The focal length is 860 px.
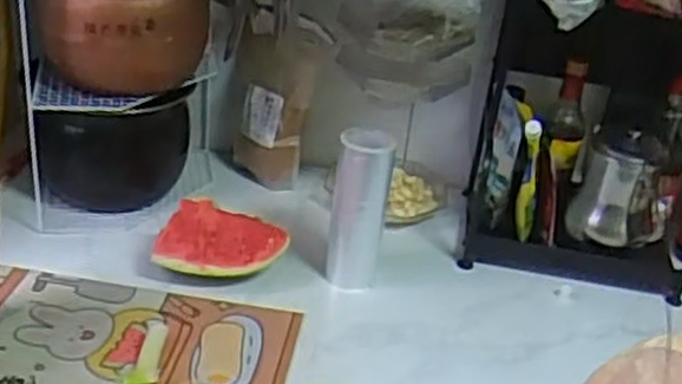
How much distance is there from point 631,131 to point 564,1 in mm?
224

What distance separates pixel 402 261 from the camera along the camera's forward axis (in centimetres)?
116.2

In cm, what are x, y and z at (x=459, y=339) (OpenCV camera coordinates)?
(14.1, 17.6, 101.7)

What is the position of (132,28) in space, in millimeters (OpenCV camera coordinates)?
(-251, -196, 1042)

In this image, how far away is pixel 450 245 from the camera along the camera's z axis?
49.94 inches

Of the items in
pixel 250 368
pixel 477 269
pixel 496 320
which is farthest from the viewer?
pixel 477 269

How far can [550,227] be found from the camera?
117.9cm

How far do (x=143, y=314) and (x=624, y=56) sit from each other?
0.767 m

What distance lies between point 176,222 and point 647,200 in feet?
2.043

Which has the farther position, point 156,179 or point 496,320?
point 156,179

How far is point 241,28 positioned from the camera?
1.220m

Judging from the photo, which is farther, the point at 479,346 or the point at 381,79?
the point at 381,79

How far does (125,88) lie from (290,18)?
26.2cm

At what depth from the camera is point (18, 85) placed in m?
1.220

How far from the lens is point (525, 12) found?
3.871 ft

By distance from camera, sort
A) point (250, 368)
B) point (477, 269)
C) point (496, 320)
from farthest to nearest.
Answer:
point (477, 269) → point (496, 320) → point (250, 368)

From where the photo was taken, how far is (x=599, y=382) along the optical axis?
322 mm

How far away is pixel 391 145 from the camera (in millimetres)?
1034

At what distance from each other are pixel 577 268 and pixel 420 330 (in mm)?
287

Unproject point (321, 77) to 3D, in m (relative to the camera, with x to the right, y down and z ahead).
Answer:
(-0.029, -0.172, 1.294)

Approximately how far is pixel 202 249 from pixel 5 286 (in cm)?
23.8

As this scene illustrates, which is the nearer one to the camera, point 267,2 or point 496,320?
point 496,320

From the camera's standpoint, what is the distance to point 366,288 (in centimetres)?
110.2
